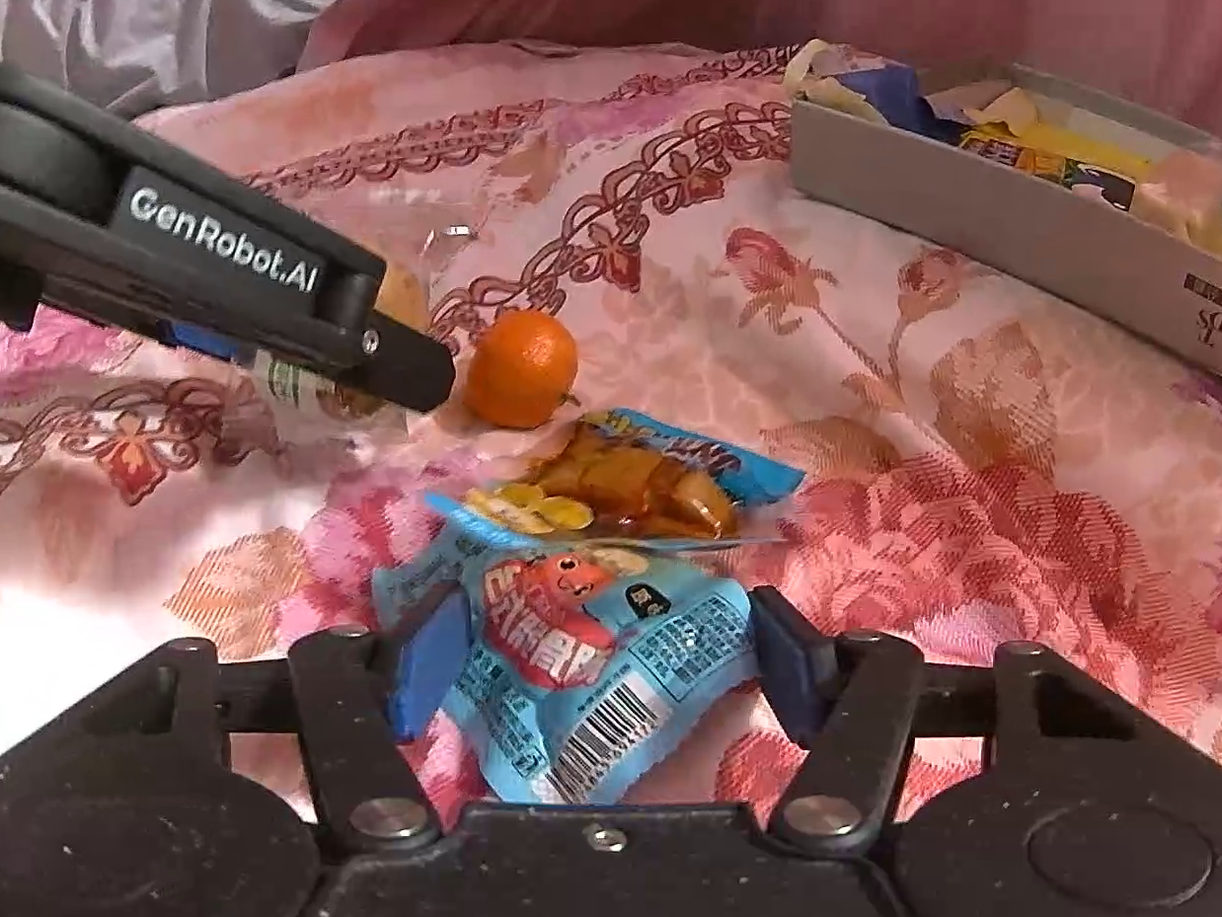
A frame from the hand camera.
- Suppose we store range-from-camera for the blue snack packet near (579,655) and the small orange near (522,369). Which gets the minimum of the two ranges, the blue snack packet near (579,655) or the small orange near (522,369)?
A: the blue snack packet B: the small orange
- A
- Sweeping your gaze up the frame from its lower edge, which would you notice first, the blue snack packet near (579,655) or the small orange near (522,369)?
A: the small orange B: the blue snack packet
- B
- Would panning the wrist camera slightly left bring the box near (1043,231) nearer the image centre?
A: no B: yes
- A
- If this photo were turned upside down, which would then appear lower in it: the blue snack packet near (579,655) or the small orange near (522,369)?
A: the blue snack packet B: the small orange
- B
